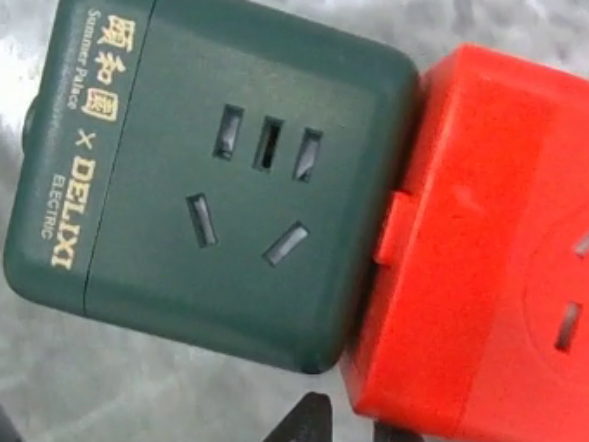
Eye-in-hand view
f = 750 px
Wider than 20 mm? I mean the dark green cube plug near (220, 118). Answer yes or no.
yes

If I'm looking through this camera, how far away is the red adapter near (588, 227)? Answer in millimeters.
114 mm

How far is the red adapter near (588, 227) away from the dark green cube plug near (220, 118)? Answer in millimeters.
58 mm

